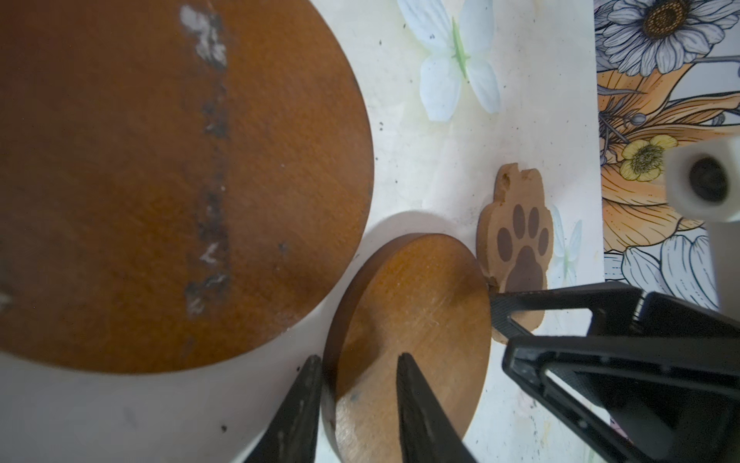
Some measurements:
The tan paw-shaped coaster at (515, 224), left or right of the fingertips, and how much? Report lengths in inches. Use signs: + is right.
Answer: 4.4
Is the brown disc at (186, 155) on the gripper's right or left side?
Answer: left
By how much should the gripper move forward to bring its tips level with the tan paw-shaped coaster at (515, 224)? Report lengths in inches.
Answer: 4.1
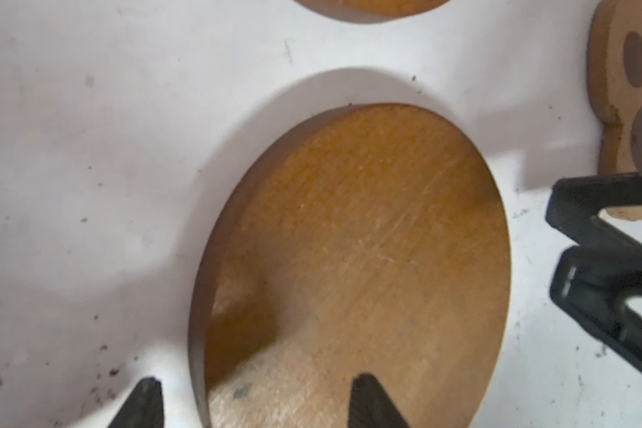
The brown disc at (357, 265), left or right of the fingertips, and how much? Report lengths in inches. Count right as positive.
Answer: 1.1
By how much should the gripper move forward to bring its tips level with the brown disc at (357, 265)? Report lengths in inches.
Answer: 1.3
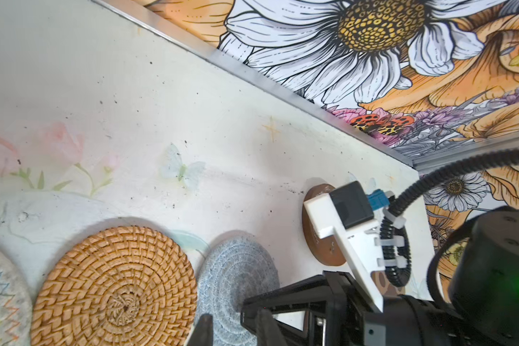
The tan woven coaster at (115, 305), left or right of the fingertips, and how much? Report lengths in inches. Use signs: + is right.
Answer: -3.3
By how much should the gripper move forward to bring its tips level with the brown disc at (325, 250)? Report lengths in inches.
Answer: 7.6
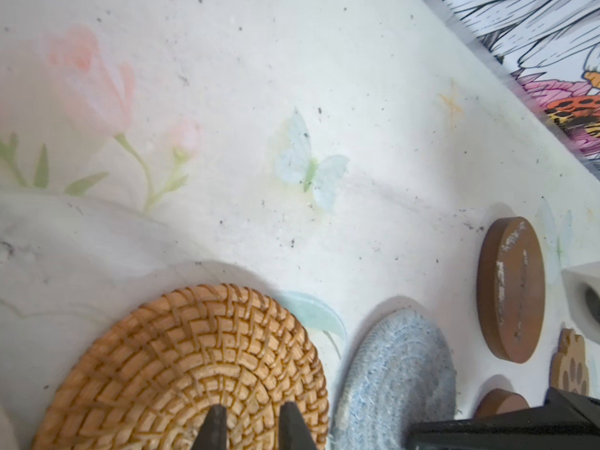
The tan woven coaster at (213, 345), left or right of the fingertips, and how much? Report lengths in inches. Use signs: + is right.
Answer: -0.5
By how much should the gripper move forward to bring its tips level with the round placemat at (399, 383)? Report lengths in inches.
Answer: 2.4
